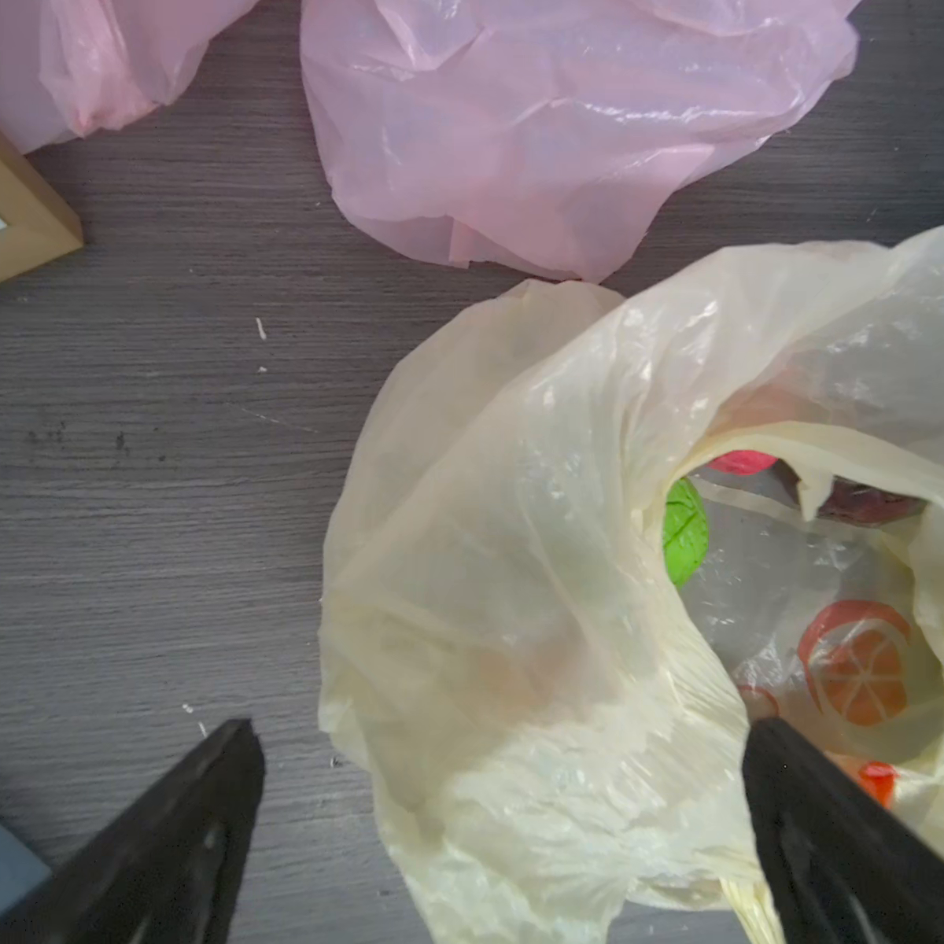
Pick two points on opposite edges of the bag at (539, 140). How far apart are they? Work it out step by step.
Physical span ≈ 17.8 cm
Edges: (317, 140), (765, 140)
Span in pixels = 765 − 317 = 448 px
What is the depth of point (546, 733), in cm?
13.0
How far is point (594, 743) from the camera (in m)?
0.132
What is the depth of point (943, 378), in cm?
15.9
